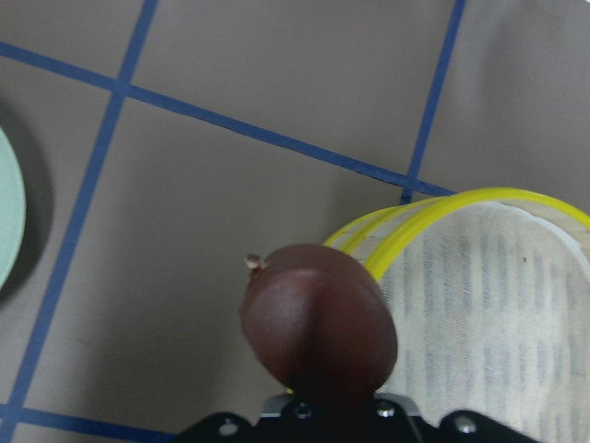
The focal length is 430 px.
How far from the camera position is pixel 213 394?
320 mm

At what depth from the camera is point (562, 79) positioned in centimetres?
41.1

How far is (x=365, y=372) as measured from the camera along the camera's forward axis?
131 mm

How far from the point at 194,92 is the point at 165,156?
2.16 inches

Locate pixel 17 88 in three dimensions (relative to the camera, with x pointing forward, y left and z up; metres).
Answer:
(0.301, 0.200, 0.094)

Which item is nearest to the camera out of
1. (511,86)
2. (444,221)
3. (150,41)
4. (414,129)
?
(444,221)

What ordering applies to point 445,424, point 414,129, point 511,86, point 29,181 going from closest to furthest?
point 445,424 < point 29,181 < point 414,129 < point 511,86

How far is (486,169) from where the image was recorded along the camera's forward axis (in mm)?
386

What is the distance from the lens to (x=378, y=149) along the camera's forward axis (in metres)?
0.363

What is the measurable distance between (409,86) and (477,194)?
6.41 inches

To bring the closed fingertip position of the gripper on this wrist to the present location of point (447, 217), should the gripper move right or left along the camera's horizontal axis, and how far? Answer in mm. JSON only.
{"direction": "right", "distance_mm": 82}

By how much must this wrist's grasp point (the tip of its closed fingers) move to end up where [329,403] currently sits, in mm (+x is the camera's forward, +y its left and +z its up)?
(-30, 3, 3)

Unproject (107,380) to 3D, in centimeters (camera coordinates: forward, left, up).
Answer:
(30.3, 13.7, -11.4)

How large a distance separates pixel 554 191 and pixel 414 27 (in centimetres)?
20.1

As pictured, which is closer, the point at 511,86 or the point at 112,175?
the point at 112,175

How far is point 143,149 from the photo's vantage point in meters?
0.318

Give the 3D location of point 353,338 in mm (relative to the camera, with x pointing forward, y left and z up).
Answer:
(128, -16, -35)

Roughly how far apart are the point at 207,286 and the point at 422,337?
0.159 m

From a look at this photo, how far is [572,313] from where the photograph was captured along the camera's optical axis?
0.970ft

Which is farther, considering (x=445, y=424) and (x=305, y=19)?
(x=305, y=19)

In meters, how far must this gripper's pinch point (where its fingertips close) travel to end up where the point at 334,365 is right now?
0.035

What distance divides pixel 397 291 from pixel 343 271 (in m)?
0.148

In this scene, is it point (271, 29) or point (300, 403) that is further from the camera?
point (271, 29)

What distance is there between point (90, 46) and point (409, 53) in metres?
0.259

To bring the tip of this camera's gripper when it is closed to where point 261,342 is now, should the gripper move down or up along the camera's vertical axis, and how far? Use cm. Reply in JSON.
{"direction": "up", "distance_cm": 2.2}

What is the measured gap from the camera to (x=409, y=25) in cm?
37.7

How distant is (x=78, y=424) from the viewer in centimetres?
29.8
